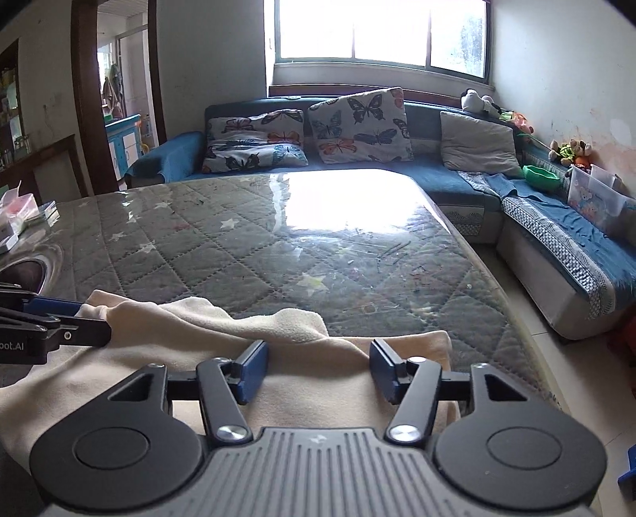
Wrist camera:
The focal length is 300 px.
how much further is the spot at (x=490, y=100) than the blue corner sofa @ (x=469, y=191) from the cam
Use m. Just the number.
Answer:
0.31
What distance separates the cloth @ (x=198, y=341) from the camera (m)? Just the number.
Answer:
0.16
Say the depth of the spot at (x=515, y=389). Use m. Just the number.
Answer:
0.07
